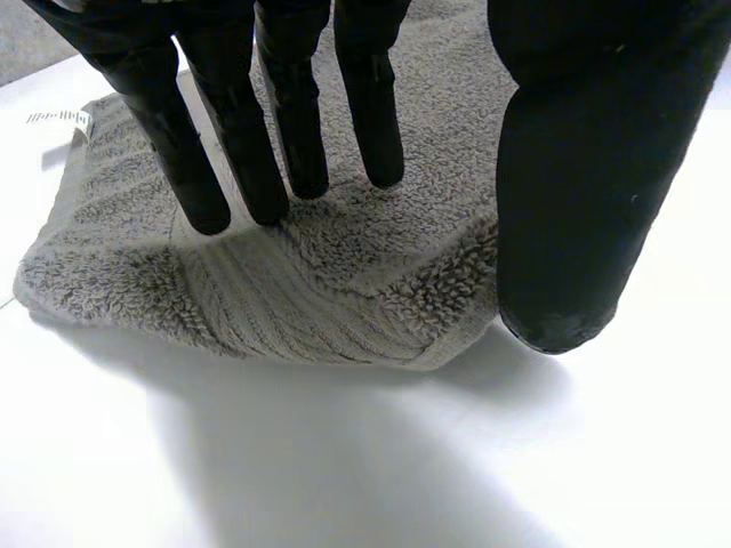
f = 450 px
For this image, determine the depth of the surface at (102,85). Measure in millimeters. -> Measured from the camera, the surface at (102,85) is 495 millimeters away.
